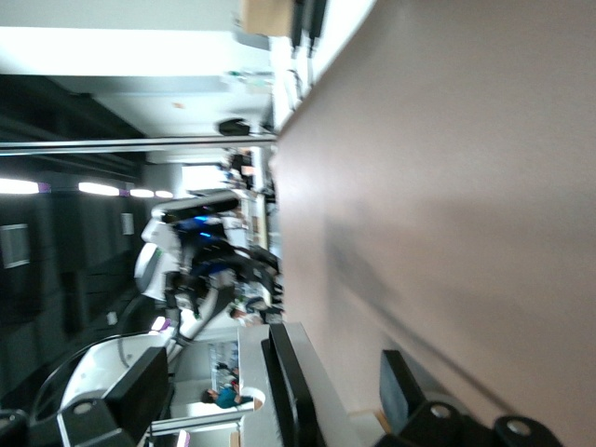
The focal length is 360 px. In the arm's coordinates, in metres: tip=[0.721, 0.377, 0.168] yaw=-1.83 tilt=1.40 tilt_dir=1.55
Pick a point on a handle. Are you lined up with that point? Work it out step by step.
Handle: at (293, 392)
Where the gripper would land, going straight down: (573, 313)
Gap right in the image ~ -0.015 m
Gap up in the image ~ -0.038 m
Image right, in the arm's axes = (cos(yaw), sin(yaw)) = (cos(-1.83), sin(-1.83)) = (-0.256, -0.967)
Image up, in the arm's axes = (-sin(yaw), cos(yaw)) = (0.967, -0.256)
Move = gap right * image right + gap up * image up = -0.015 * (-0.256, -0.967) + (-0.038) * (0.967, -0.256) = (-0.033, 0.024) m
New position = tip + move = (0.721, 0.377) + (-0.033, 0.024) = (0.688, 0.401) m
Distance to move = sqrt((-0.033)**2 + 0.024**2) = 0.041 m
Lined up (within 0.02 m)? 0.041 >= 0.02, so no
